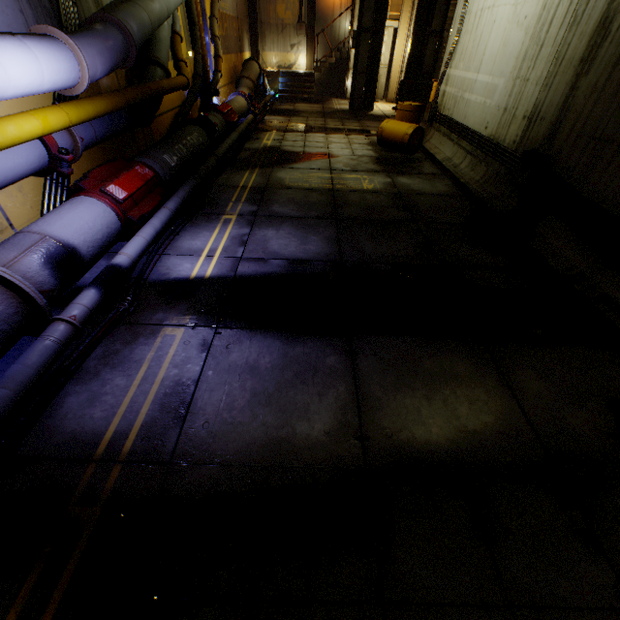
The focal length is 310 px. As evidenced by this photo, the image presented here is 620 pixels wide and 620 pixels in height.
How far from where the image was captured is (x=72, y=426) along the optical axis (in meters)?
2.55

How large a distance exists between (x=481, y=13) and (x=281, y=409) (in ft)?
35.6

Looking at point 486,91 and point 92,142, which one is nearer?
point 92,142

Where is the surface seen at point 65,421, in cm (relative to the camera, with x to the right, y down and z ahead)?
(-204, 93, 258)

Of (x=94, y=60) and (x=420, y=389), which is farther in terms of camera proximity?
(x=94, y=60)

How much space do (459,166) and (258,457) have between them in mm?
9017

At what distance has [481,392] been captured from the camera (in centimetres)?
296

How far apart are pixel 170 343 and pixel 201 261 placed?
1641 millimetres

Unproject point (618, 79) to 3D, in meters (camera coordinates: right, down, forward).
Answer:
(4.23, -3.16, 4.25)

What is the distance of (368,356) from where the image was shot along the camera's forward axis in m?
3.26

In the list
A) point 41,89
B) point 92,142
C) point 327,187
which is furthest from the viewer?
point 327,187

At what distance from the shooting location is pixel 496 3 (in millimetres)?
7223

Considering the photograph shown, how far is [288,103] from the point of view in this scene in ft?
55.0

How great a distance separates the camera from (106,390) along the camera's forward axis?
2.82m

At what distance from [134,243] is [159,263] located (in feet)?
1.30

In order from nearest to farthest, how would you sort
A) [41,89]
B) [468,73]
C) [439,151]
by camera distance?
[41,89], [468,73], [439,151]

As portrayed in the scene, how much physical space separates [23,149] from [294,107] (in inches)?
600

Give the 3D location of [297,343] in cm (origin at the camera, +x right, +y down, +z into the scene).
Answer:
(-13, 36, 336)

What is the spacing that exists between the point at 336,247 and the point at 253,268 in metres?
1.42

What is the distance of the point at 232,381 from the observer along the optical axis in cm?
295

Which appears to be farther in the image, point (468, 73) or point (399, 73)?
point (399, 73)

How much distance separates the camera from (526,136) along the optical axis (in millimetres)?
6039

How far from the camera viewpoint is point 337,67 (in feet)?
64.6
